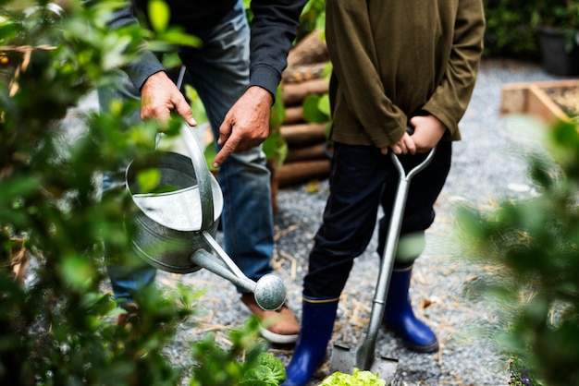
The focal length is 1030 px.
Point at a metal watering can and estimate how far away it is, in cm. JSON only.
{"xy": [188, 221], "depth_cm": 222.1}
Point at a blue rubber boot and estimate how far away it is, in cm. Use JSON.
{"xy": [405, 313], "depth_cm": 271.9}
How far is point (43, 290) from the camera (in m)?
1.669
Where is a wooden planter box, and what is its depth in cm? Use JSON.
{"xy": [542, 100], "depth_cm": 415.2}
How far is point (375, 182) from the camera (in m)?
2.482
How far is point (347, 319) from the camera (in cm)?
287.5
